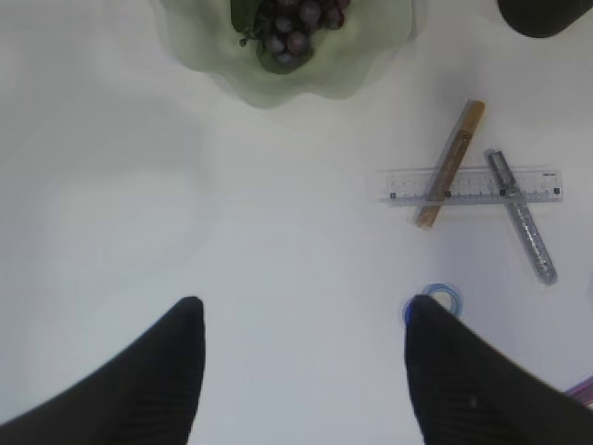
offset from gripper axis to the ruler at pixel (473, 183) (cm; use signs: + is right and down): (16, 6)
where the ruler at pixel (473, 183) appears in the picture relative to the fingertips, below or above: above
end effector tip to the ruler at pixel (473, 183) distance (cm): 35
